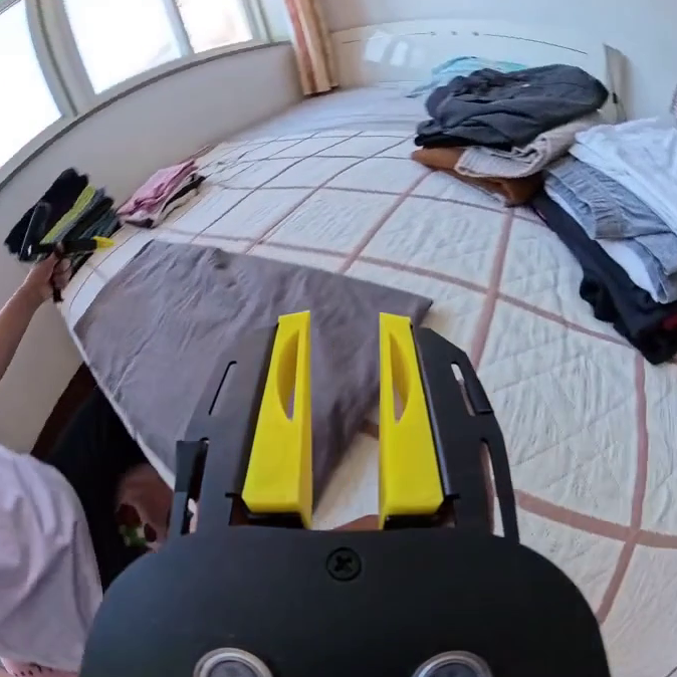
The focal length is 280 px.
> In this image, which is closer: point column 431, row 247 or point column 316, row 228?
point column 431, row 247
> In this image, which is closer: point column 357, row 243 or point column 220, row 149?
point column 357, row 243
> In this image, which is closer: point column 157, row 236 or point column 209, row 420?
point column 209, row 420
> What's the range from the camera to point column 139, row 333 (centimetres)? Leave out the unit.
34.3
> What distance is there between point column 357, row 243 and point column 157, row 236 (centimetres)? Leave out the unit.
50.7
